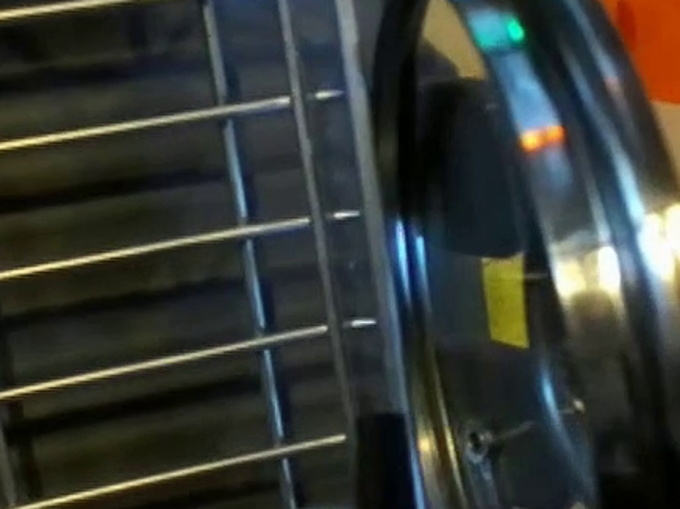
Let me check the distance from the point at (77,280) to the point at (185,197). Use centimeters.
3.7
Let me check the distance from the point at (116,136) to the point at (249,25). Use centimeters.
4.6
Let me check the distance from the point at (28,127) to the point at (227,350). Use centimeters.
7.9
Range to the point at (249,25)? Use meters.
0.306
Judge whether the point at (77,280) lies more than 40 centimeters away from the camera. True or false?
false
